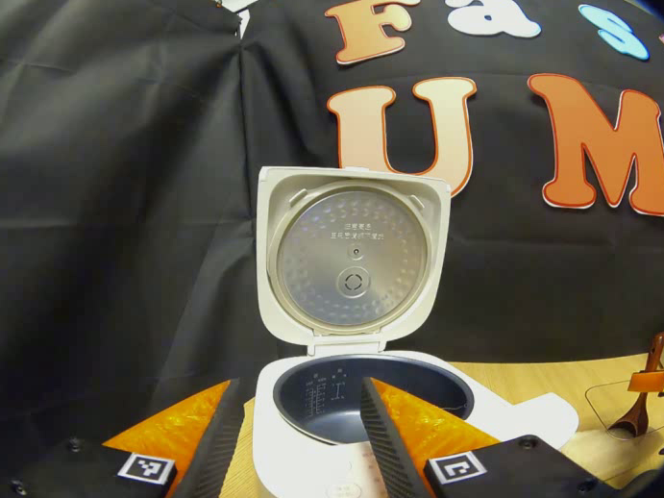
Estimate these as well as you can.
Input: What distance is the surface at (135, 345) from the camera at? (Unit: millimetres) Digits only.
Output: 499
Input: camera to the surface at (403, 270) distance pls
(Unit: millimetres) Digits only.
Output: 386
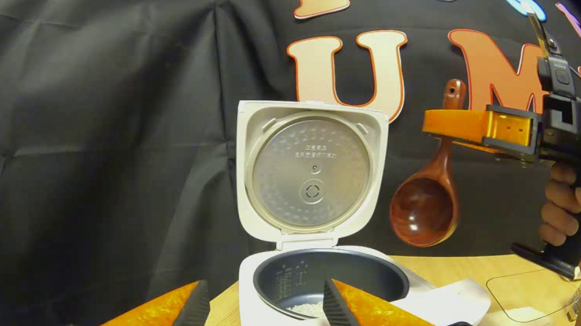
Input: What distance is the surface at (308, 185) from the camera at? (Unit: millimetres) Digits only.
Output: 381
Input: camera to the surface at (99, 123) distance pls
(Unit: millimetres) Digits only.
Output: 443
